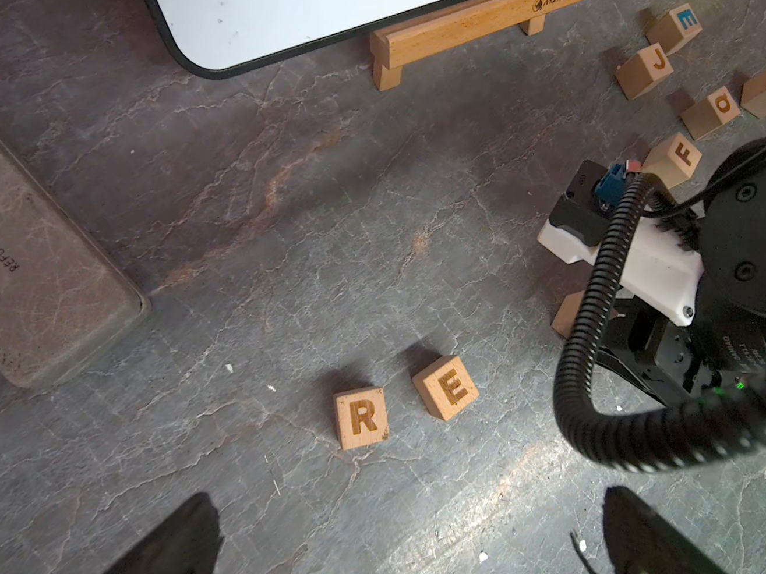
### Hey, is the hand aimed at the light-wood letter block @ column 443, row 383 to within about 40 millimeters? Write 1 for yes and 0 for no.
0

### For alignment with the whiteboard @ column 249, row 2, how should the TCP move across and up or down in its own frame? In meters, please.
Left 0.09 meters, up 0.12 meters.

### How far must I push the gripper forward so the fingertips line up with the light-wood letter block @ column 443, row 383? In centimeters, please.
14 centimeters.

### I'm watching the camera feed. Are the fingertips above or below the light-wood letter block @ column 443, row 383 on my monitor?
Below.

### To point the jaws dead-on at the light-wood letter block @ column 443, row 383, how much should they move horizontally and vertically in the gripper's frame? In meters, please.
Right 0.02 meters, down 0.08 meters.

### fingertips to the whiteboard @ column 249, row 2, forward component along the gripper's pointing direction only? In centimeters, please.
19 centimeters.

